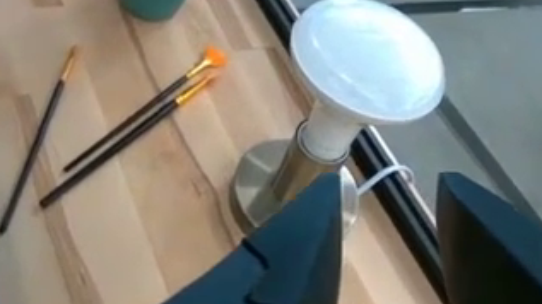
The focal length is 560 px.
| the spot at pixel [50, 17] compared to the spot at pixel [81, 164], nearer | the spot at pixel [81, 164] |
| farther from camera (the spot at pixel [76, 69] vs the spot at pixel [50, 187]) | the spot at pixel [76, 69] |
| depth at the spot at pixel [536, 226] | 7.7 centimeters |
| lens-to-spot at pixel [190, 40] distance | 52.2 centimeters |
